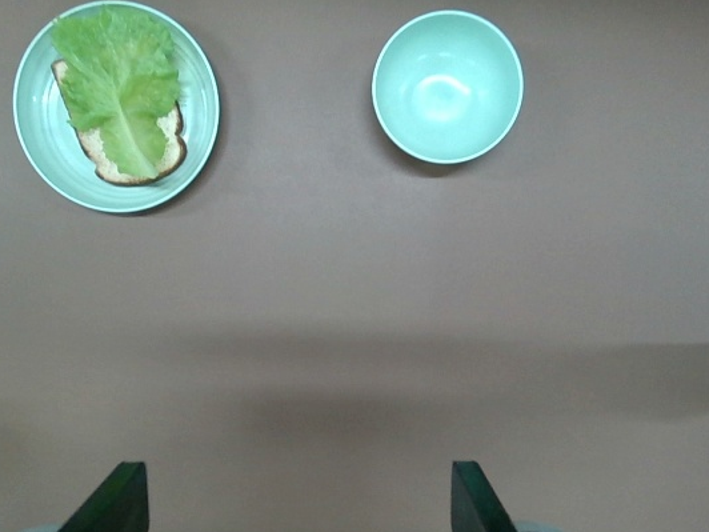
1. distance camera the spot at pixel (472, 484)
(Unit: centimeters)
About 13.2 centimeters.
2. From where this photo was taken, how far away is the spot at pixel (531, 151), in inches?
I'd say 20.7 inches.
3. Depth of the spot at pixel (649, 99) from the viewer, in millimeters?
Looks like 525 millimeters.
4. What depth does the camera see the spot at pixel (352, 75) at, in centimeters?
It's about 51.5 centimeters away.
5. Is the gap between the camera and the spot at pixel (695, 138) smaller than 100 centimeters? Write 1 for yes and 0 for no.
1
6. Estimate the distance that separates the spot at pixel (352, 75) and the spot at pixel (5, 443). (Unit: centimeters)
~53.1 centimeters
